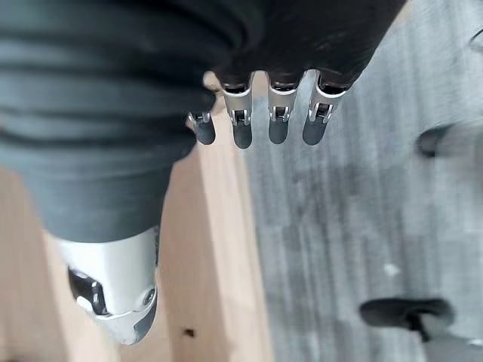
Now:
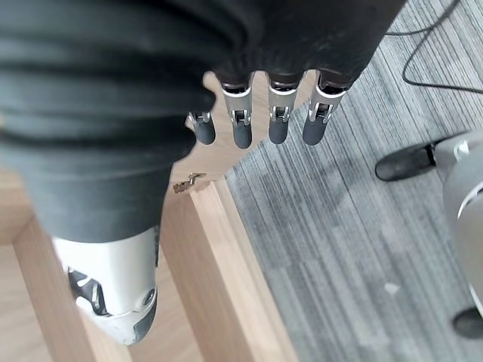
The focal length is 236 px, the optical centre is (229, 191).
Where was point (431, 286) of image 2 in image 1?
[433, 275]
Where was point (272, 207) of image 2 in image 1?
[287, 160]
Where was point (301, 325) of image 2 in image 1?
[281, 288]
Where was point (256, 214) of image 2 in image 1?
[266, 165]
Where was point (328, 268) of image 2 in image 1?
[329, 237]
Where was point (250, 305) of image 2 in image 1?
[235, 258]
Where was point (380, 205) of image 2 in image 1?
[411, 181]
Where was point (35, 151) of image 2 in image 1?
on the gripper
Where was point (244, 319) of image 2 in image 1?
[224, 270]
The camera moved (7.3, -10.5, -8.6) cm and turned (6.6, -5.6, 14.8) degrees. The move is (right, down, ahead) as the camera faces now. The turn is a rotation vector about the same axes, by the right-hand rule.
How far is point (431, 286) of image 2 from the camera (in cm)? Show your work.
Same point in image 1: (433, 275)
Lens distortion: small
Corrected for the turn = (433, 275) rotated by (-6.6, 5.6, -14.8) degrees = (508, 250)
Shift in x = 508 − 431 = 77 px
Pixels from centre = 508 − 229 = 279 px
Depth = (focal length × move right − pixels from centre × move ahead) ÷ shift = (236 × 7.3 − 279 × (-8.6)) ÷ 77 = (1722.8 − (-2399.4)) ÷ 77 = 4122.2 ÷ 77 = 53.5 cm
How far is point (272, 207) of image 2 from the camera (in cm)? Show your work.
Same point in image 1: (287, 160)
Lens distortion: small
Corrected for the turn = (287, 160) rotated by (-6.6, 5.6, -14.8) degrees = (304, 170)
Shift in y = 170 − 207 = -37 px
Pixels from centre = 170 − 191 = -21 px
Depth = (focal length × move down − pixels from centre × move ahead) ÷ shift = (236 × (-10.5) − (-21) × (-8.6)) ÷ (-37) = (-2478 − 180.6) ÷ (-37) = -2658.6 ÷ (-37) = 71.9 cm
